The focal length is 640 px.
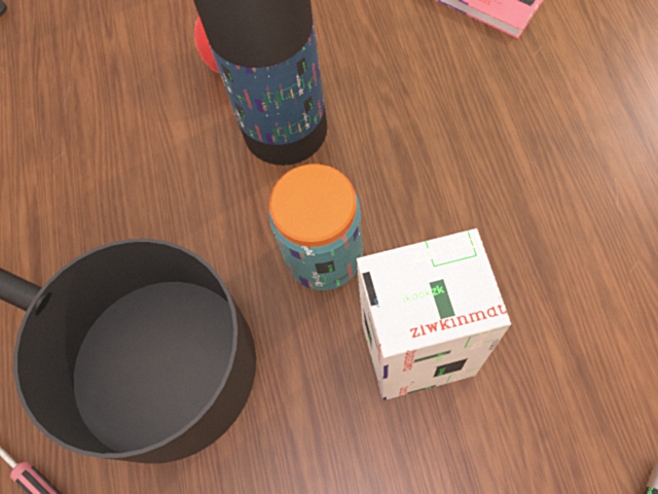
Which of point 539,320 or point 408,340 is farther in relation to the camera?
point 539,320

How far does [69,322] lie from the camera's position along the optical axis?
0.569 m

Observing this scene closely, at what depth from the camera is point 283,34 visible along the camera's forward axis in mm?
490

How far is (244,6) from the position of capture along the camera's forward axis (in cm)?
45.3

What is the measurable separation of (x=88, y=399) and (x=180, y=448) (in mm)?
121

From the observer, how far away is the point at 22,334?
51.0cm

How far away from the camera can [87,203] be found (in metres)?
0.657

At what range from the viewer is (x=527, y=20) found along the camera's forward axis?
2.307ft

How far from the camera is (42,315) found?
20.91 inches

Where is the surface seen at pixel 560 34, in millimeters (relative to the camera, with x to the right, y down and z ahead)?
(256, -234, 696)

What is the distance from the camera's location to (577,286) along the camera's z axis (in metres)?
0.586

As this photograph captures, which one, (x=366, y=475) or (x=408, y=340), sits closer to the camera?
(x=408, y=340)

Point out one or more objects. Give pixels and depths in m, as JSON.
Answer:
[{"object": "pot", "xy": [123, 348], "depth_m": 0.593}, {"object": "box", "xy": [430, 312], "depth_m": 0.413}, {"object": "jar", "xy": [317, 225], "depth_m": 0.501}]

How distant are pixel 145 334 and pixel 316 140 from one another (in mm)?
246

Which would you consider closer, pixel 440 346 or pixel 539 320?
pixel 440 346

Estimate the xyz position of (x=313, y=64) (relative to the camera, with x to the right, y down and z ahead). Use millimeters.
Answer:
(-13, -156, 553)

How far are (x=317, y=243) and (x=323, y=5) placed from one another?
0.357 m

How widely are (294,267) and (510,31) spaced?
370mm
